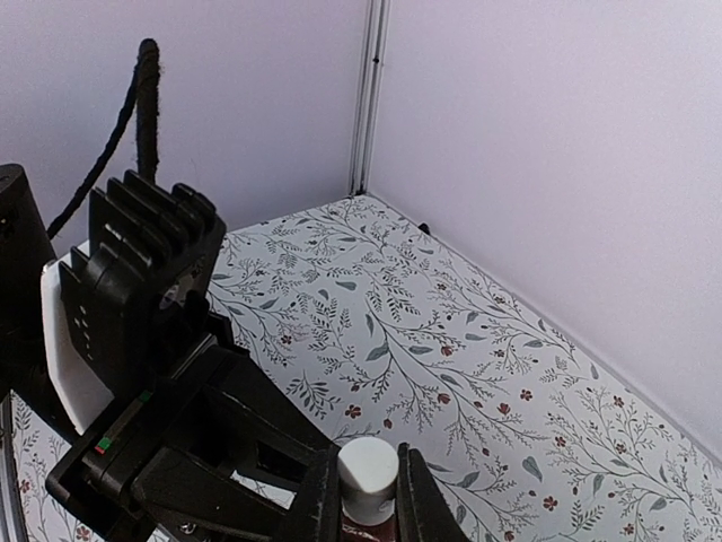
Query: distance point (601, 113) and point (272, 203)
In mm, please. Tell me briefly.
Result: Estimated: 598 mm.
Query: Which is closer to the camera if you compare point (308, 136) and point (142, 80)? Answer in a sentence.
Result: Point (142, 80) is closest.
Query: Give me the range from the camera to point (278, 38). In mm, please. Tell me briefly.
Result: Somewhere near 556 mm.
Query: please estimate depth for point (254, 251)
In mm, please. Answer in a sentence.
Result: That's 602 mm.
